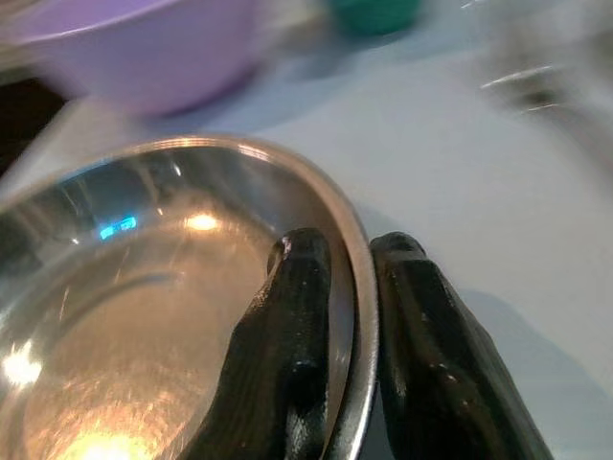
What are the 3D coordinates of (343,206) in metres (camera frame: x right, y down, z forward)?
(0.010, -0.005, 0.106)

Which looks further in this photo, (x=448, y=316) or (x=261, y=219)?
(x=261, y=219)

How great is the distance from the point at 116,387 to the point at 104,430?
1.2 centimetres

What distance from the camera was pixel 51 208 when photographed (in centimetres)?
16.4

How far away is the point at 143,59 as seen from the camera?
0.196 meters

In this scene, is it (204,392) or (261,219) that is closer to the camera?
(204,392)

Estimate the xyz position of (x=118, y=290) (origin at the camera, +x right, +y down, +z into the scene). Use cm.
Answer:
(-7.6, 2.6, 15.5)

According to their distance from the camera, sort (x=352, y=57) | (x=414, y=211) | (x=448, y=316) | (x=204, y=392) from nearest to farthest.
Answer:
(x=448, y=316)
(x=204, y=392)
(x=414, y=211)
(x=352, y=57)

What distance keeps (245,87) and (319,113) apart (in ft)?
0.235

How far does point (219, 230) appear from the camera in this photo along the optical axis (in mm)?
155

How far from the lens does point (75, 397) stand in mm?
128

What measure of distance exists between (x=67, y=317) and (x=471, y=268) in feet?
0.503

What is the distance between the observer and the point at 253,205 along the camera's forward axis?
5.79 inches

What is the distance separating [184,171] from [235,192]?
25mm

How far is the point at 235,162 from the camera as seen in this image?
0.145m

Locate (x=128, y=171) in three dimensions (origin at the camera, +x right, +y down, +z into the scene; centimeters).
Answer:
(-7.5, -2.3, 16.3)

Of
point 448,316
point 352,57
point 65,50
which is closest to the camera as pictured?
point 448,316

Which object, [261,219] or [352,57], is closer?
[261,219]

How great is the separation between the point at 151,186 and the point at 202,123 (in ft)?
0.297

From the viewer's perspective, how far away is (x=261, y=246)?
0.142 metres

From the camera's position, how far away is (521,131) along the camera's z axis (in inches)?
6.16

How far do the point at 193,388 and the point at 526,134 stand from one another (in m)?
0.154

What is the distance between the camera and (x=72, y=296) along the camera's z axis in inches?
6.36
